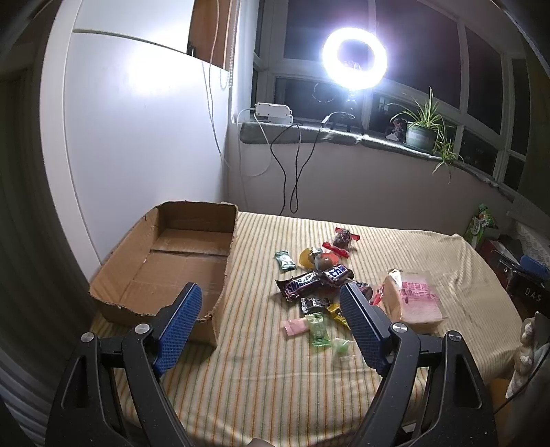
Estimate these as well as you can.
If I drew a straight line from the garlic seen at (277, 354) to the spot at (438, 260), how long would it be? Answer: no garlic in view
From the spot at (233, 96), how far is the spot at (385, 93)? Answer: roughly 113.9 centimetres
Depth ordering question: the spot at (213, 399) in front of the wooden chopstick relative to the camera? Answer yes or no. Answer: not in this picture
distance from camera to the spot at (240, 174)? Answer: roughly 78.5 centimetres
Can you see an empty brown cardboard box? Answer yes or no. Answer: yes
